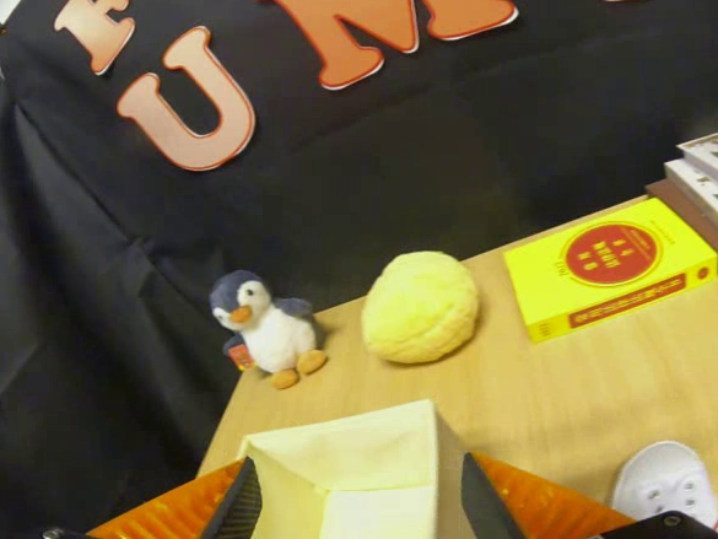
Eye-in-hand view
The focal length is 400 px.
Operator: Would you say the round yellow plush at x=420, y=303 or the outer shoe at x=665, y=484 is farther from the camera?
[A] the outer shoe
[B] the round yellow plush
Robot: B
